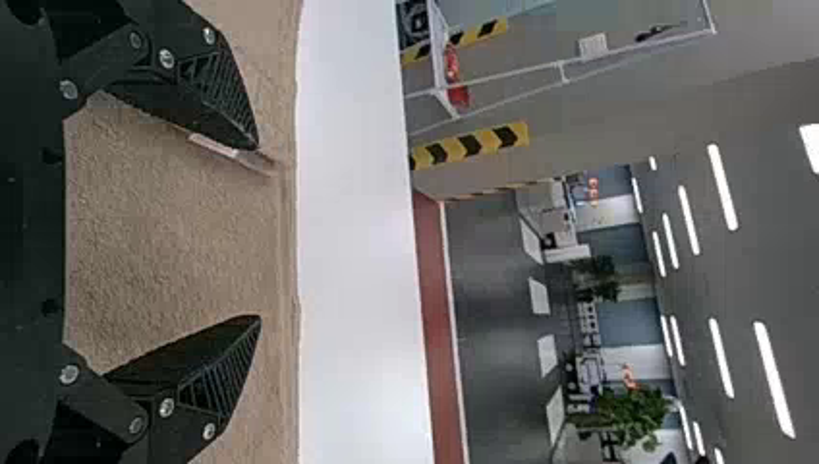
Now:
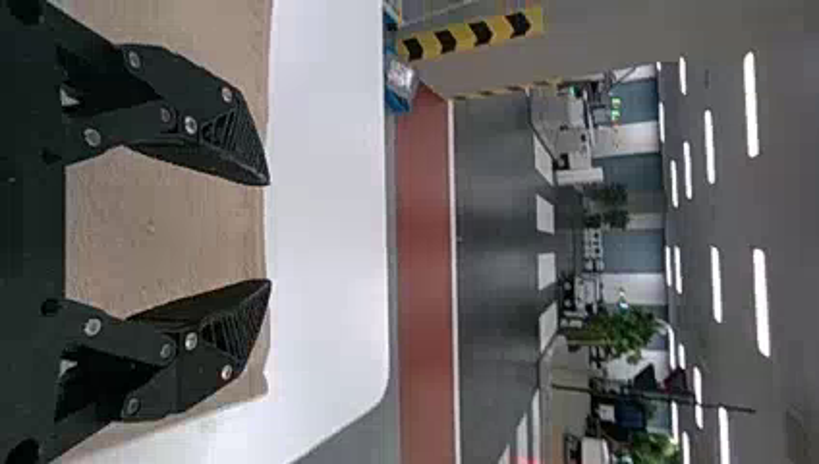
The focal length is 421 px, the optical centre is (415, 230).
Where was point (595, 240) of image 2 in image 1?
[590, 314]
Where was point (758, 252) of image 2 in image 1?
[759, 325]
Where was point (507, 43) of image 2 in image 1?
[495, 153]
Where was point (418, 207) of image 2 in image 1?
hidden
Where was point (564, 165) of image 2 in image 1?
[551, 244]
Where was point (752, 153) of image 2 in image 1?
[731, 227]
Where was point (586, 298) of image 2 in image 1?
[590, 380]
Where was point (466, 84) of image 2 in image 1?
[457, 187]
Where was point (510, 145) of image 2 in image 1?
[499, 232]
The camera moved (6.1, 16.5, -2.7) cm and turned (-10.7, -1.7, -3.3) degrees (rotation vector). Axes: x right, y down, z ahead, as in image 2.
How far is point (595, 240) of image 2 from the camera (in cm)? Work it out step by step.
In image 1: (590, 314)
Lens distortion: small
Corrected for the turn = (590, 314) rotated by (10.7, 1.7, 3.3) degrees = (598, 245)
Parallax in y = 245 - 240 = 5 px, too small to triangulate
Depth ≈ 1265.0 cm
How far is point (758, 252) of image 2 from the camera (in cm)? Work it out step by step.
In image 1: (759, 325)
Lens distortion: small
Corrected for the turn = (759, 325) rotated by (10.7, 1.7, 3.3) degrees = (766, 266)
Parallax in y = 266 - 252 = 14 px
Pixels from centre = 266 - 230 = 36 px
Depth = (focal length × move down - pixels from centre × move ahead) / parallax = (421 × 16.5 - 36 × (-2.7)) / 14 = (6946.5 - (-97.2)) / 14 = 7043.7 / 14 = 503.1 cm
